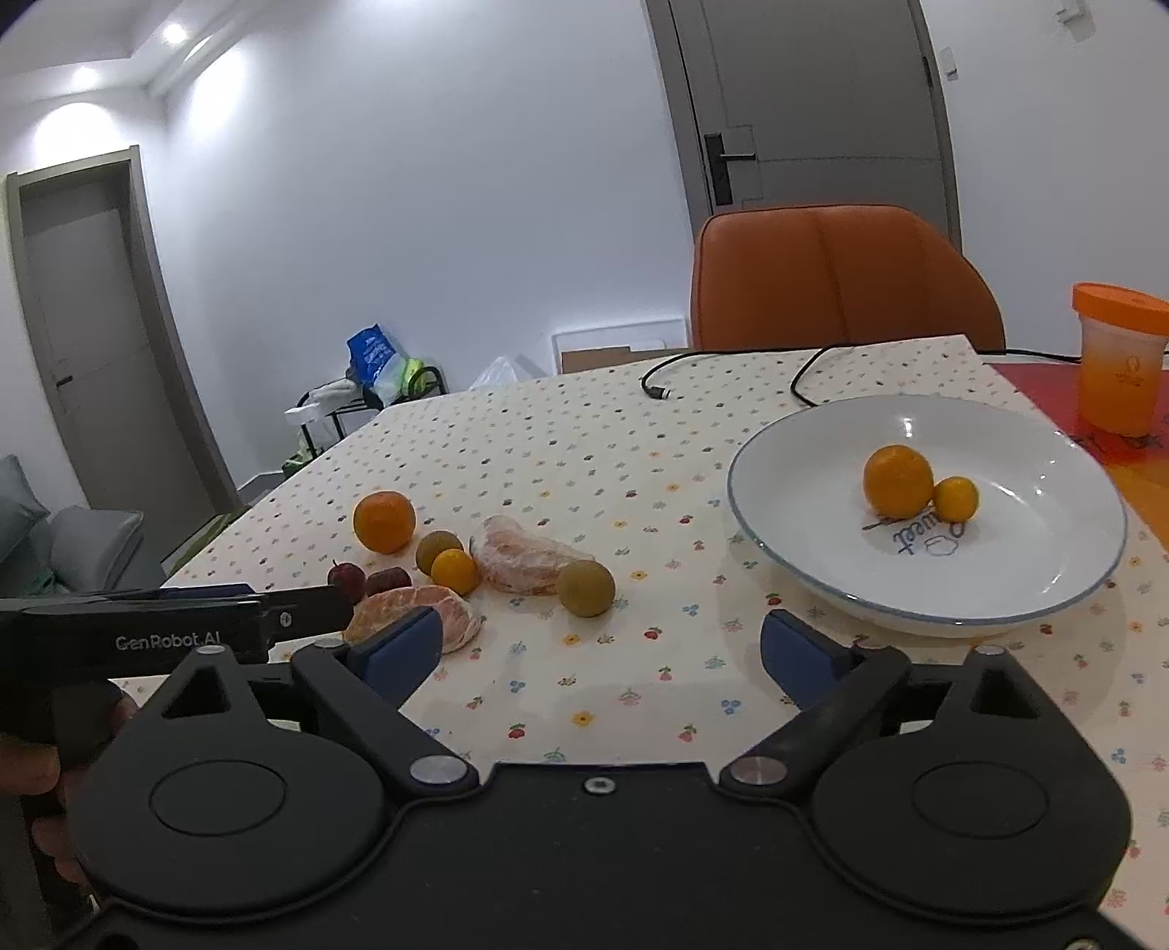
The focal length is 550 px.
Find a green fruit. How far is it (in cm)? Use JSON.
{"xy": [586, 588], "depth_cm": 24.0}
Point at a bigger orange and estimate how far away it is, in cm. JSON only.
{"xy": [383, 516], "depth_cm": 32.2}
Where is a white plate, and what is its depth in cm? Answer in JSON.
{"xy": [1045, 536], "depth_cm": 20.5}
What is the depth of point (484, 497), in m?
0.382
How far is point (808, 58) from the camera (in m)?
1.197
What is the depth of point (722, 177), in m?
1.457
